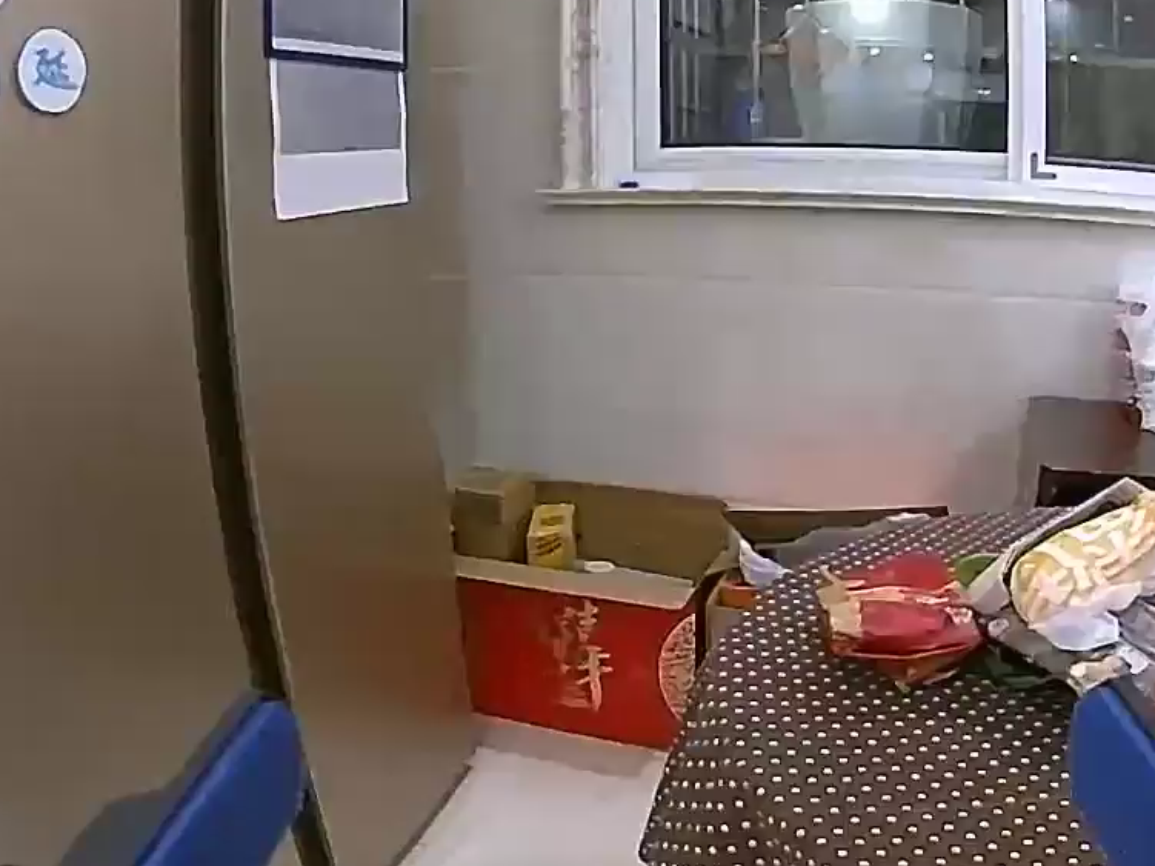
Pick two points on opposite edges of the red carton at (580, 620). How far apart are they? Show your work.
True size ≈ 45.9 cm
Opposite edges: (558, 730), (607, 487)
Size in the image = √((607 - 558)² + (730 - 487)²) = 248 px
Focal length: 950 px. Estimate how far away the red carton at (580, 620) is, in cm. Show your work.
Depth = focal length · true size / size in the image = 950 · 45.9 / 248 = 175.8 cm
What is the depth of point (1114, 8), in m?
1.398
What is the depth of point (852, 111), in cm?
161.8
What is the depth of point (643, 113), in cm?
168.2
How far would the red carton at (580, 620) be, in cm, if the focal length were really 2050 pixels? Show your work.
Depth = focal length · true size / size in the image = 2050 · 45.9 / 248 = 379.4 cm
